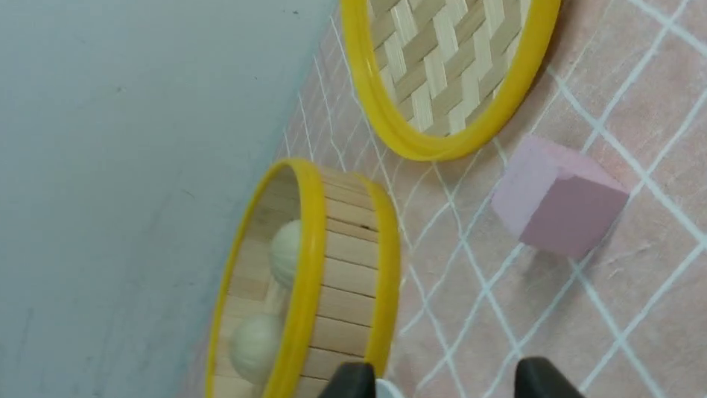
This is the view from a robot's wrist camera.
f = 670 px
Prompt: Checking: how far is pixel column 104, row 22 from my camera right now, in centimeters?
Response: 72.0

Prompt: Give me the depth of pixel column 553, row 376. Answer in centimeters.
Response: 10.3

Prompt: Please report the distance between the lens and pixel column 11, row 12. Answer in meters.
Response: 0.700

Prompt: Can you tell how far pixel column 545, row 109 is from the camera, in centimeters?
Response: 32.6

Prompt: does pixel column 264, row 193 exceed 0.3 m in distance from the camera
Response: Yes.

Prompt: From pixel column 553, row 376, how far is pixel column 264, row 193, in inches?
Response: 18.9

